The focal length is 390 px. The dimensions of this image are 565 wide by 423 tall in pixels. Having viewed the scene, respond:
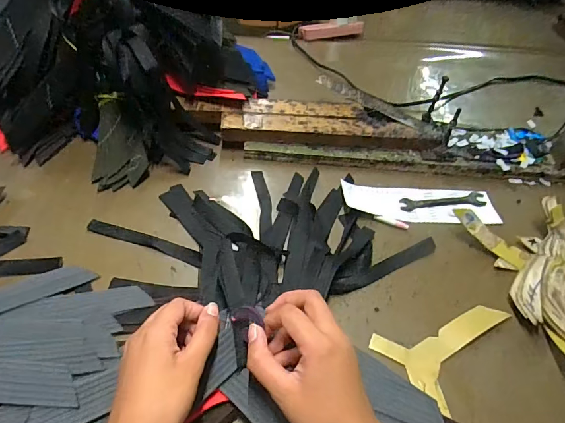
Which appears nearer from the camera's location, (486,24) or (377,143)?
(377,143)

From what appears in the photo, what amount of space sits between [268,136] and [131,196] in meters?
0.202

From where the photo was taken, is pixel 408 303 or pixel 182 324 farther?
pixel 408 303

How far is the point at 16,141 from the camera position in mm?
531

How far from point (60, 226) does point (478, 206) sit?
539 mm

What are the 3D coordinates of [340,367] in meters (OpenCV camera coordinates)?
(0.042, 0.114, 0.287)

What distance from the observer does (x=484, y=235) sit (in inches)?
19.12

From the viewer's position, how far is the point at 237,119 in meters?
0.564

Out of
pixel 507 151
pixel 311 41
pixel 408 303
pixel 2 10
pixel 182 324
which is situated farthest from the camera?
pixel 311 41

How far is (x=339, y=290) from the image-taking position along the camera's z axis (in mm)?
436

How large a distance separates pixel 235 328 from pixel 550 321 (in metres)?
0.328

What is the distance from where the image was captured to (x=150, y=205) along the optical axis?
1.644ft

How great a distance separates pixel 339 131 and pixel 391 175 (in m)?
0.098

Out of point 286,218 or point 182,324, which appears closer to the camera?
point 182,324

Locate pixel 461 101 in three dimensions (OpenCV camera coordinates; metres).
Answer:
(0.332, -0.206, 0.731)

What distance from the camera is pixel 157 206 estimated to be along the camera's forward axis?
1.645 ft

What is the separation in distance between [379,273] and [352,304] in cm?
5.4

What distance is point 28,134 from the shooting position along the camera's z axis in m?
0.530

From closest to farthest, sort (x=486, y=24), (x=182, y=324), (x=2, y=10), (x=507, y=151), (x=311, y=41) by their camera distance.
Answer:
(x=182, y=324) → (x=2, y=10) → (x=507, y=151) → (x=311, y=41) → (x=486, y=24)

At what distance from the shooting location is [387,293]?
44.0 centimetres

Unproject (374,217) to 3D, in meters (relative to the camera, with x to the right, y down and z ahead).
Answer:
(0.119, 0.008, 0.507)

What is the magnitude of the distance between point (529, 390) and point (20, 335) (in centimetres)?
48.0

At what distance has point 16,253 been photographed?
1.421 ft
